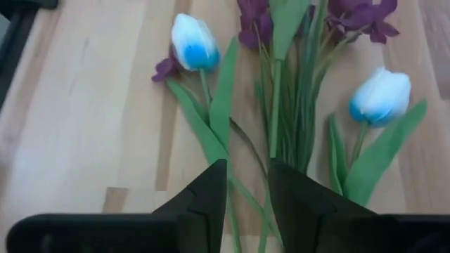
Does the distance from the fingertips to the stem at (364, 126), in a straight line, come to more than 26 centimeters?
a) Yes
b) No
Answer: b
Looking at this image, would you say the gripper sits to the right of the white-and-blue tulip at (380, 99)?
a) No
b) Yes
Answer: a
